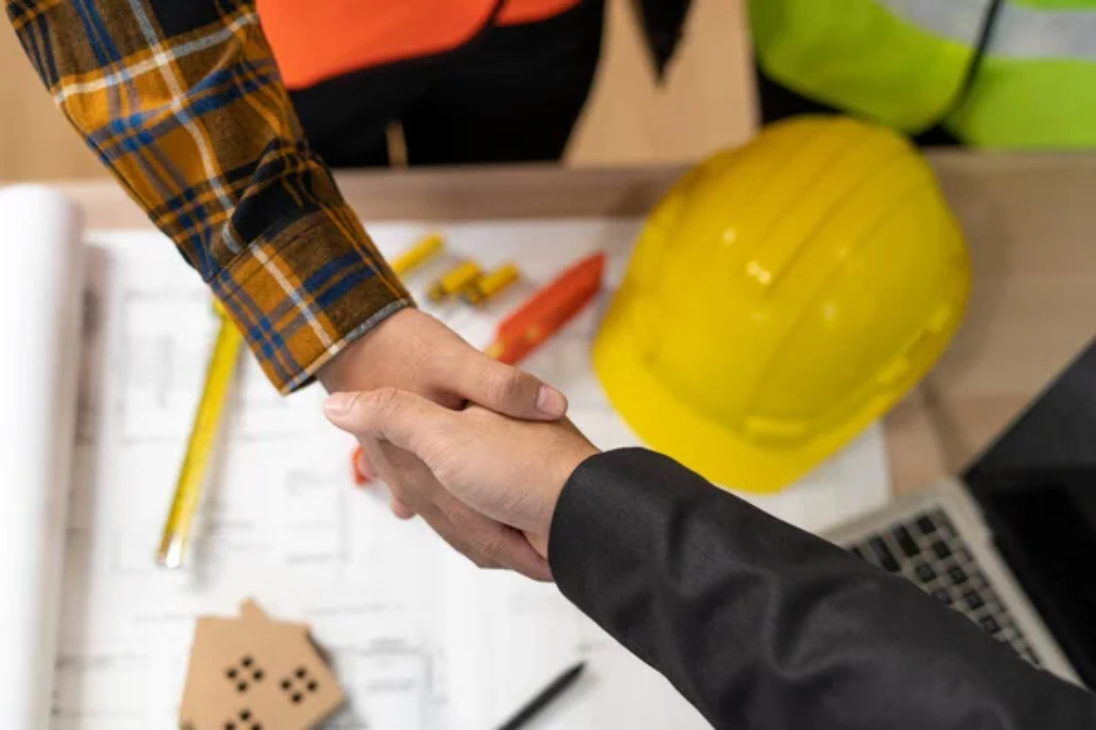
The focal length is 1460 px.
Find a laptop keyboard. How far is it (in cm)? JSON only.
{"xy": [943, 572], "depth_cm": 101.4}
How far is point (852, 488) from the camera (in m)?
1.06
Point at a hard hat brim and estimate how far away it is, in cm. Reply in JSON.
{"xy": [706, 433], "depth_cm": 105.5}
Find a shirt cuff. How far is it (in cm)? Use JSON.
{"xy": [307, 294], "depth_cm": 90.2}
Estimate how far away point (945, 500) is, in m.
1.03
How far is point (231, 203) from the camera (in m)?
0.89
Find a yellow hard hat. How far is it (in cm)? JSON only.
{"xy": [784, 300], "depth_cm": 99.6}
